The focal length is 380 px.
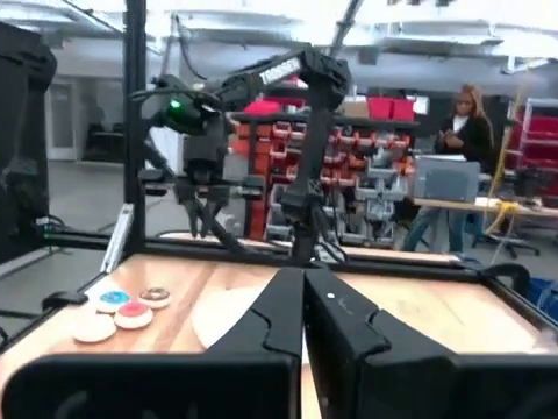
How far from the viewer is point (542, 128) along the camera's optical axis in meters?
3.607

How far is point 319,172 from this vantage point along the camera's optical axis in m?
0.754

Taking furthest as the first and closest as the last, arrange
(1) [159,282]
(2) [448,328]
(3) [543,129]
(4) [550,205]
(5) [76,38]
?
1. (5) [76,38]
2. (3) [543,129]
3. (4) [550,205]
4. (1) [159,282]
5. (2) [448,328]

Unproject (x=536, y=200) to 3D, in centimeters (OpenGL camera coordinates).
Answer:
(163.8, 5.5, -244.8)

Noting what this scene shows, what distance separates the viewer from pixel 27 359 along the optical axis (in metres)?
0.410

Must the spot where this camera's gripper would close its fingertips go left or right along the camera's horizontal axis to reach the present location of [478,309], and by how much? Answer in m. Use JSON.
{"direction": "right", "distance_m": 0.323}

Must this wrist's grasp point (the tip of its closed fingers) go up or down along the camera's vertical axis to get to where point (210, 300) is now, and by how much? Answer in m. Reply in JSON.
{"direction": "down", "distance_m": 0.116}

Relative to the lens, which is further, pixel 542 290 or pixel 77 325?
pixel 542 290

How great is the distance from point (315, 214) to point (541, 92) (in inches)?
189.33

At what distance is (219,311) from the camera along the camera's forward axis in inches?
20.98

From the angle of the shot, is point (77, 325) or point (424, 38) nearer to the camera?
point (77, 325)

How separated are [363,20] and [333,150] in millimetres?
2619

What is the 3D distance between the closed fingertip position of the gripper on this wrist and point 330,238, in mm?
679

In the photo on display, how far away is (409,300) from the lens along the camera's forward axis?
64.7 cm

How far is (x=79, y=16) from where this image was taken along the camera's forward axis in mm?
4093

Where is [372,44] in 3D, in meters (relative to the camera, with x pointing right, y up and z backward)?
(1.066, 1.885, -4.353)

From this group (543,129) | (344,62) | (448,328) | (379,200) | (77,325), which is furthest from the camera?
(543,129)

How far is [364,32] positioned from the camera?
13.964ft

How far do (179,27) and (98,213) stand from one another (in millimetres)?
2338

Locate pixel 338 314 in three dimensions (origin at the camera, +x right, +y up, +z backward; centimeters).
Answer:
(1.1, -2.0, -7.1)

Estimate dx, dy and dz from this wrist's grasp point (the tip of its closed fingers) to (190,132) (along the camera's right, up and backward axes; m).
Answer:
(-0.135, 0.130, -0.427)

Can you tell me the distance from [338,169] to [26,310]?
1959 mm

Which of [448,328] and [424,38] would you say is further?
[424,38]

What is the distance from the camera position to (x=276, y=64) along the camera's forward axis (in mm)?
639

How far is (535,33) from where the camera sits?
416.2cm

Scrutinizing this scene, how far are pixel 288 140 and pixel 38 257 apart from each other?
2.168 meters

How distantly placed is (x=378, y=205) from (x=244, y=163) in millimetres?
918
